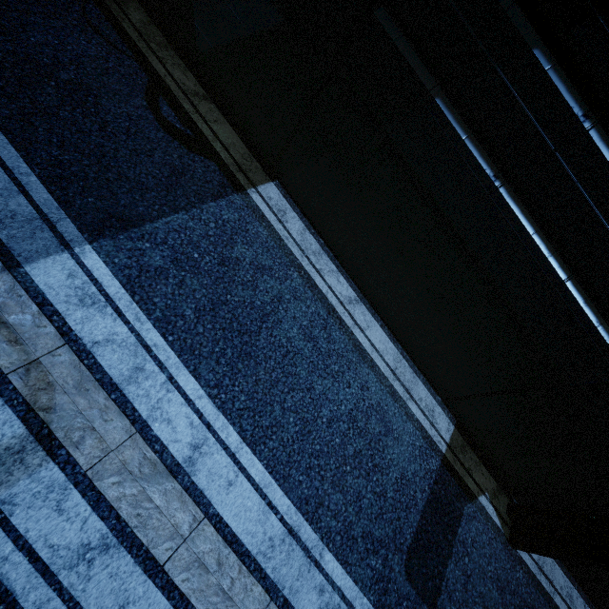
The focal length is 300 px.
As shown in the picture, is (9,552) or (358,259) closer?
(9,552)

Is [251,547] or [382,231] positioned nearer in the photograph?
[251,547]

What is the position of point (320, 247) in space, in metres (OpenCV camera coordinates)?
(0.32, -1.15, 6.19)

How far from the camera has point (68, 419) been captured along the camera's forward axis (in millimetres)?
3162

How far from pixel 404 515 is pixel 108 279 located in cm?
567

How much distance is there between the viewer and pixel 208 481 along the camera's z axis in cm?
367

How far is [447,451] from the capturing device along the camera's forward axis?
6016mm

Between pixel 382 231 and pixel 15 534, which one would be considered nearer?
pixel 15 534

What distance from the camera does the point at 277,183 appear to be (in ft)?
20.4

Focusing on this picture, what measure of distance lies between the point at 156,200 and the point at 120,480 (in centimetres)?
373

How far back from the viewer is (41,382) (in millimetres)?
3154

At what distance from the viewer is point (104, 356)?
357cm

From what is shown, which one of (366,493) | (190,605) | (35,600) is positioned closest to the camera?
(35,600)

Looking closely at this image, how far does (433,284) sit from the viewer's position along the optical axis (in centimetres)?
530

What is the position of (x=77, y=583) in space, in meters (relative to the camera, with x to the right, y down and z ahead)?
(-2.08, 2.56, 2.79)

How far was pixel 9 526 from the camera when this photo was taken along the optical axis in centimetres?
271

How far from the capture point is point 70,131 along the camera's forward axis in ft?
14.1

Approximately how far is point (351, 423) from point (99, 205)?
496cm

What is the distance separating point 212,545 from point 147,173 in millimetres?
5103

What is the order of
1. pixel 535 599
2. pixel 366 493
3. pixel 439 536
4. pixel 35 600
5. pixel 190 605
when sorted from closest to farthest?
1. pixel 35 600
2. pixel 190 605
3. pixel 366 493
4. pixel 439 536
5. pixel 535 599

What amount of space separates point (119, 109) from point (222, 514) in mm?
6064

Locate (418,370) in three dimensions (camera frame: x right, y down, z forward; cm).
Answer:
(240, 140, 643)

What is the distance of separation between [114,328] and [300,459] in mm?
3023
